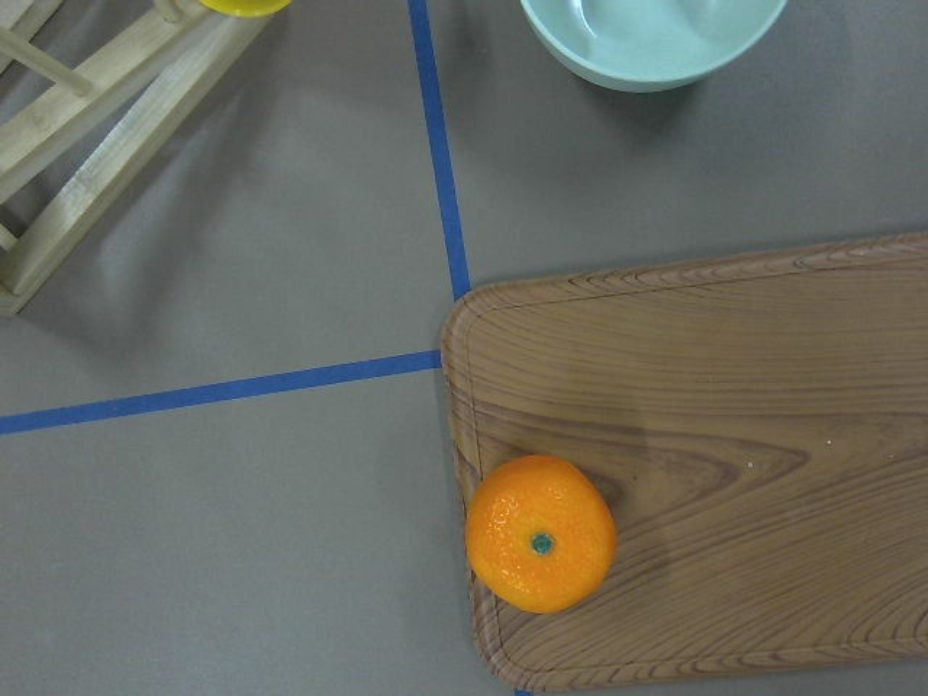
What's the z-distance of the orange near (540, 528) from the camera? ~29.7 centimeters
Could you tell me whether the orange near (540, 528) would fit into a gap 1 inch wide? nope
